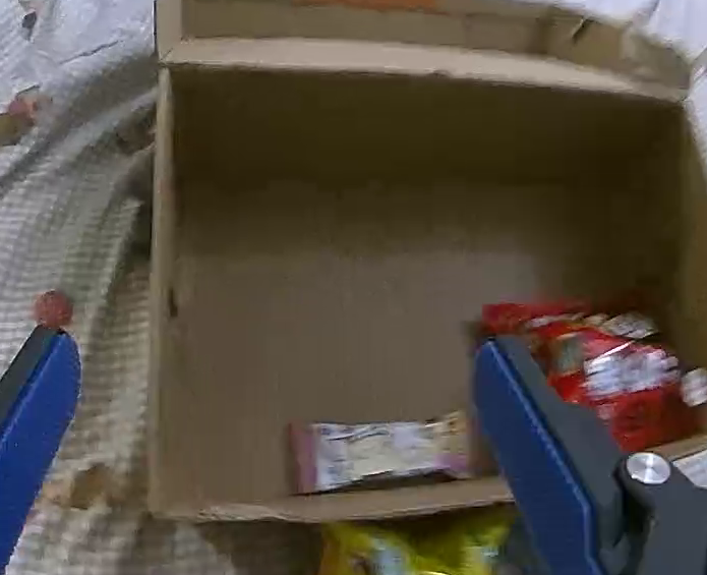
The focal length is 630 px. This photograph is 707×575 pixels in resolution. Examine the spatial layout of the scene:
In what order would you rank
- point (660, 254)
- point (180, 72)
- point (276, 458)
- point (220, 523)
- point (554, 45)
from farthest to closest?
point (554, 45), point (660, 254), point (276, 458), point (220, 523), point (180, 72)

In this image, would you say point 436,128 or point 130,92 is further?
point 130,92

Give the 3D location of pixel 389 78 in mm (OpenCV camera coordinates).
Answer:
(17, -91, 266)

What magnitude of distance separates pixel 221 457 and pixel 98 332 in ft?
0.304

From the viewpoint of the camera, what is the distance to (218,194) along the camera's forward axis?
0.336 m

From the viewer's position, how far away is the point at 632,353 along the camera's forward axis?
0.954ft

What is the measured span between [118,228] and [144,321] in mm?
64

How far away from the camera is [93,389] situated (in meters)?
0.293

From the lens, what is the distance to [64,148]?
1.197 feet

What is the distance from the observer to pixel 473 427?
318 mm

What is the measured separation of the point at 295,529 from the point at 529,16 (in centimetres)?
39.0

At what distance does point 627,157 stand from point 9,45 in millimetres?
447

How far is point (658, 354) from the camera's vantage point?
0.960 feet

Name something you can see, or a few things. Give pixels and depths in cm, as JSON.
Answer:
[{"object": "pink snack bar", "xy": [373, 450], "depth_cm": 30.3}, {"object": "red snack bag", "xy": [607, 368], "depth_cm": 28.7}, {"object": "open cardboard box", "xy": [424, 78], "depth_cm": 26.8}]

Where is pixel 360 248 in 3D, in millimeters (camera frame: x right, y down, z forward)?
(4, -21, 346)

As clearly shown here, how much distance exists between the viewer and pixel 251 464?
0.958ft

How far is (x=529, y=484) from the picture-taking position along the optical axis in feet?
0.309

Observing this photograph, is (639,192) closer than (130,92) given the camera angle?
Yes
